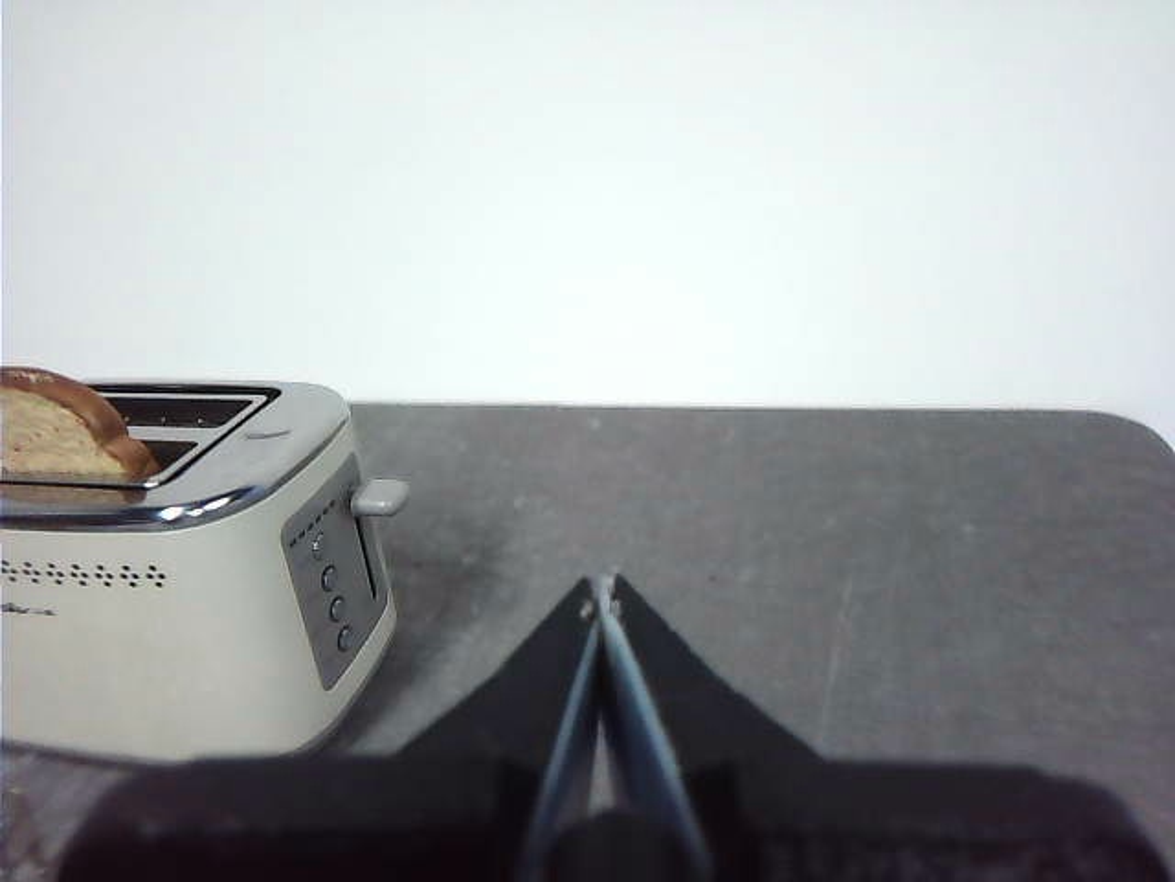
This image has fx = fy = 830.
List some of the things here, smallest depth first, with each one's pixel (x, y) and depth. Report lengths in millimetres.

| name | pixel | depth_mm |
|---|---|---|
| bread slice | [50, 423] | 394 |
| cream toaster | [235, 598] | 400 |

